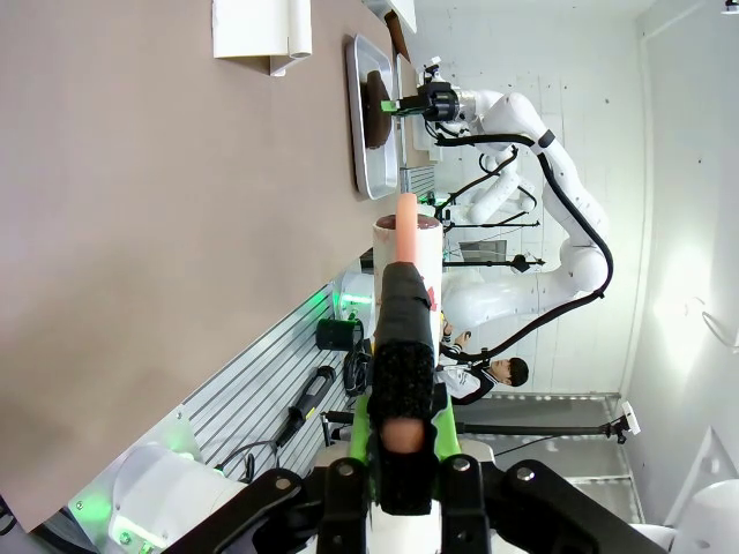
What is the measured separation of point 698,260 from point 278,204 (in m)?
3.088

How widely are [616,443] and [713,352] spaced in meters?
1.697

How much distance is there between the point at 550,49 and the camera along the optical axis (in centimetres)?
315.5

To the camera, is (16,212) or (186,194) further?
(186,194)

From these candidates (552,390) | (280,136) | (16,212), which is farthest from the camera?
(552,390)

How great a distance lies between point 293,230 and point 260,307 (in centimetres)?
13.9

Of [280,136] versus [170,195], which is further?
[280,136]

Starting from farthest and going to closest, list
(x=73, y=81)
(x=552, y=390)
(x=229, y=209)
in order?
(x=552, y=390)
(x=229, y=209)
(x=73, y=81)

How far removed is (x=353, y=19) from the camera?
2.620 feet

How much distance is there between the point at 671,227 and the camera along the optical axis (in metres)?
2.817

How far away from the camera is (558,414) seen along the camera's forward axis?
3.980 metres

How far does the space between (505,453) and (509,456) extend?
0.056m

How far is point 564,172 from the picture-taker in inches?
29.87

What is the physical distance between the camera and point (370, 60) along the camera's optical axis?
0.911m

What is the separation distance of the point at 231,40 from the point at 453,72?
367.6 cm

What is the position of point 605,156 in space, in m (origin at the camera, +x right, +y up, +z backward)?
(2.186, 1.175, -3.339)

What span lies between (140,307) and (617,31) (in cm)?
422.8

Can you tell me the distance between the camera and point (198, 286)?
1.307 feet

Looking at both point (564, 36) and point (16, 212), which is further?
point (564, 36)

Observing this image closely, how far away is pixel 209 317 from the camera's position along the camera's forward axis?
0.416 meters

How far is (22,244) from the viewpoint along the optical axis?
8.25 inches

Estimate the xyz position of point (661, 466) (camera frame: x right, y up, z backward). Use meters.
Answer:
(2.413, -1.519, -2.636)

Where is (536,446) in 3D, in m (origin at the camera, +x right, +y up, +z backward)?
(1.580, -1.541, -3.556)
